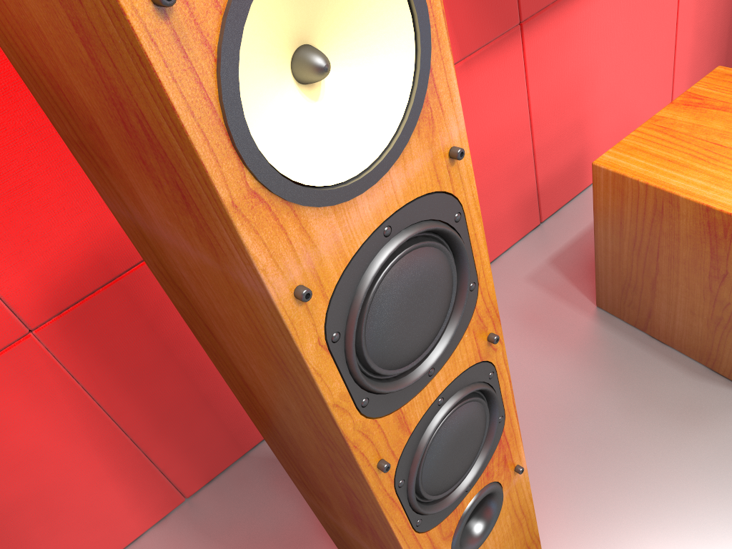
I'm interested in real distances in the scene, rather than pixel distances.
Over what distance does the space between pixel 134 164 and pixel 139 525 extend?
984 mm

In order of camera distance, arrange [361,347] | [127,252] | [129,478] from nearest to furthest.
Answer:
1. [361,347]
2. [127,252]
3. [129,478]

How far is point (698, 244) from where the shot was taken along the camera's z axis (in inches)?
39.0

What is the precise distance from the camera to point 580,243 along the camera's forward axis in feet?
4.76

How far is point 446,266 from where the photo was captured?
514 millimetres

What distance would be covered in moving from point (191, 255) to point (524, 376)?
0.91 metres

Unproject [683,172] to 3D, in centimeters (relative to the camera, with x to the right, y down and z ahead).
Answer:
(50, -16, 99)

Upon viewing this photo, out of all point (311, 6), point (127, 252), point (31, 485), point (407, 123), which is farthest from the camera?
point (31, 485)

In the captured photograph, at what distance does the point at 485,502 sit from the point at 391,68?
1.85 feet

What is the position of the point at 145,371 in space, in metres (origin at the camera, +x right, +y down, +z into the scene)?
(-0.36, 0.16, 1.04)

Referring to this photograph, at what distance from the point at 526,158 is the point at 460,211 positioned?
3.10 feet

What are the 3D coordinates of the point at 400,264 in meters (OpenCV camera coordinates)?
(0.03, -0.01, 0.47)

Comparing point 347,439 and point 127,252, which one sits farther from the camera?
point 127,252

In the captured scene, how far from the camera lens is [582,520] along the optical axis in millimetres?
1009

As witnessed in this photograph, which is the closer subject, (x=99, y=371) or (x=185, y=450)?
(x=99, y=371)

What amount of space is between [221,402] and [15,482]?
0.35m

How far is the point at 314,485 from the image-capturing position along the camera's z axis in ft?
2.44

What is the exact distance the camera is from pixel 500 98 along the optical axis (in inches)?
49.6

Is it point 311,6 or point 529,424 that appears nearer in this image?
point 311,6

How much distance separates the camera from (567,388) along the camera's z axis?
1.19 m

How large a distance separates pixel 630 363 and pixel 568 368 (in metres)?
0.11

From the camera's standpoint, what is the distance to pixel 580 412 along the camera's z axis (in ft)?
3.75

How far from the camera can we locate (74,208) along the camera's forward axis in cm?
86
